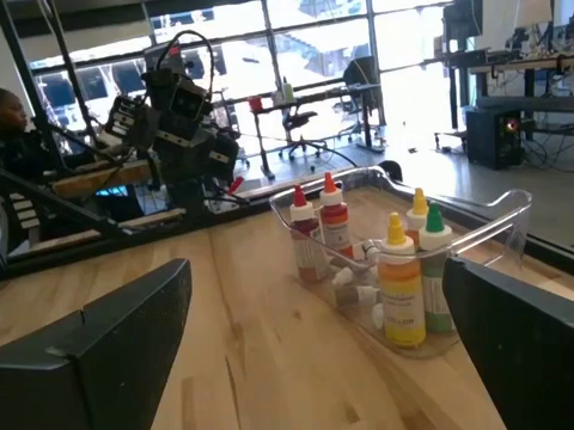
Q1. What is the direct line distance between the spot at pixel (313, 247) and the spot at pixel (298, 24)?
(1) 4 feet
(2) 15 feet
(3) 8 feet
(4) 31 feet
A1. 2

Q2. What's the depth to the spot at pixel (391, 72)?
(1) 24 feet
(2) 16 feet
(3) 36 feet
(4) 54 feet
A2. 2

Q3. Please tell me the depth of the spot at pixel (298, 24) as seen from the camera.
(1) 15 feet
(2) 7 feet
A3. 1

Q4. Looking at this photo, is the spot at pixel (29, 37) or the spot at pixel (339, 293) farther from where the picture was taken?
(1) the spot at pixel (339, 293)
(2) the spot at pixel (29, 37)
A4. 2

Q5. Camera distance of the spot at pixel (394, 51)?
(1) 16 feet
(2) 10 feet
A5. 1

